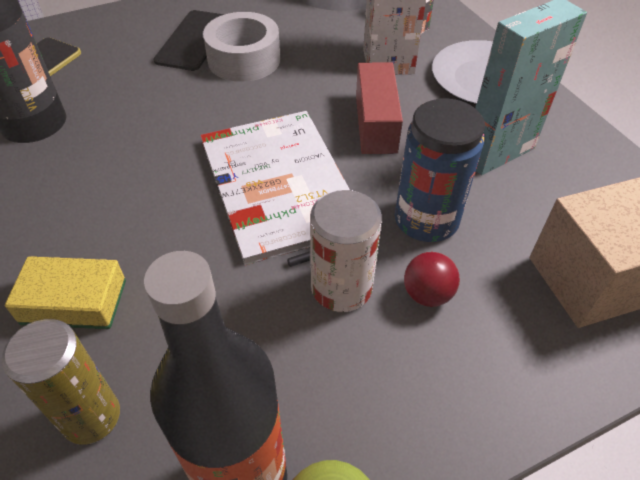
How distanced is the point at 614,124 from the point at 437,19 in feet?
4.334

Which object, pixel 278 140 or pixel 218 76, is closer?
pixel 278 140

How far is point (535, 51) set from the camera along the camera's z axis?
60.8 cm

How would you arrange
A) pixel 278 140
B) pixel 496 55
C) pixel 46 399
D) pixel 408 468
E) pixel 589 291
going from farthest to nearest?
pixel 278 140, pixel 496 55, pixel 589 291, pixel 408 468, pixel 46 399

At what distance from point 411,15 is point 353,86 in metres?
0.126

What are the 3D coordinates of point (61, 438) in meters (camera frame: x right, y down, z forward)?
(-0.233, 0.179, 0.519)

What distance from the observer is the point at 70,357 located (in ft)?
1.398

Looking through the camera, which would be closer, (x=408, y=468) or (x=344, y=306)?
(x=408, y=468)

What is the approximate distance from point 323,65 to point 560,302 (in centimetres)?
49.6

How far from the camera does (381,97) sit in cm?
74.1

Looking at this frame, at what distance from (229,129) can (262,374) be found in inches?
19.22

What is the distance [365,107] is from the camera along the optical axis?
72.9cm

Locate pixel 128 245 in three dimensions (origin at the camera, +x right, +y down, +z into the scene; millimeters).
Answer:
(-219, 6, 659)

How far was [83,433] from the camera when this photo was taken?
1.618 feet

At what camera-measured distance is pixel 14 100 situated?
2.353 ft

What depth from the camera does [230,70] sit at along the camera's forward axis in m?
0.842

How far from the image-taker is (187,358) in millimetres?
293
